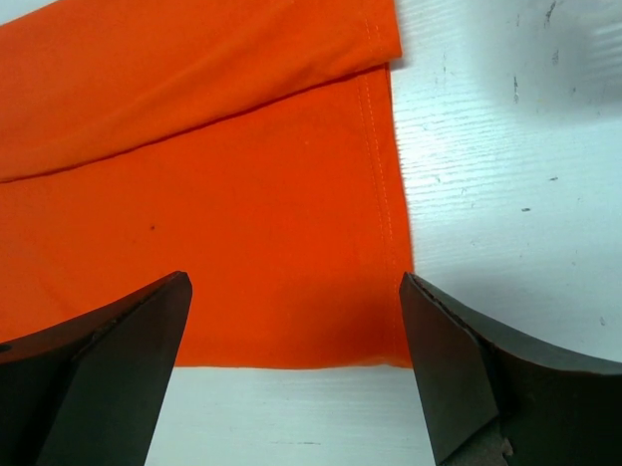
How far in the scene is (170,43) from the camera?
11.24 inches

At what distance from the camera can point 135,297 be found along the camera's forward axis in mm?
113

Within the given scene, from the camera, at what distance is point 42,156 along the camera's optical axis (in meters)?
0.327

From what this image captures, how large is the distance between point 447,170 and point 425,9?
0.098m

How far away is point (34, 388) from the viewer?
0.215 feet

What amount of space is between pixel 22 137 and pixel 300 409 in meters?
0.322

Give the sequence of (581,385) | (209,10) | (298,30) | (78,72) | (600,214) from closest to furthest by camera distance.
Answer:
(581,385) < (600,214) < (298,30) < (209,10) < (78,72)

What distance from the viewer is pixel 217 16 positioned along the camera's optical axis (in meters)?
0.273

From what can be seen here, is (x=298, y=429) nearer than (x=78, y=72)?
Yes

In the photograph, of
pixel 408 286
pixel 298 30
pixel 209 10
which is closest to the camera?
pixel 408 286

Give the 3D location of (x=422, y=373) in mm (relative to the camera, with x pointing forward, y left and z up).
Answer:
(123, -35, -45)

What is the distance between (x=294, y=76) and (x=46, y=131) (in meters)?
0.222

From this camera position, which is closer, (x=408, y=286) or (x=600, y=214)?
(x=408, y=286)

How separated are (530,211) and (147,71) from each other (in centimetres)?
28.0

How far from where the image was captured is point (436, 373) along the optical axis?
11.0 centimetres

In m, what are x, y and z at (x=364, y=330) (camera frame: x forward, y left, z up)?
(0.253, -0.035, -0.063)

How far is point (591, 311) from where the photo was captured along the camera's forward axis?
0.213m

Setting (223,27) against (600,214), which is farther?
(223,27)

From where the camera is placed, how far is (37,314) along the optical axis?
339mm

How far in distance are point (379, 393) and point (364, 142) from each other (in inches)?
6.39

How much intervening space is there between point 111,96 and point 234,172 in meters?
0.123

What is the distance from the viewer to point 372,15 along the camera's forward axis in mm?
233

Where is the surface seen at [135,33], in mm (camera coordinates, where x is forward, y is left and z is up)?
(294, 133, 151)
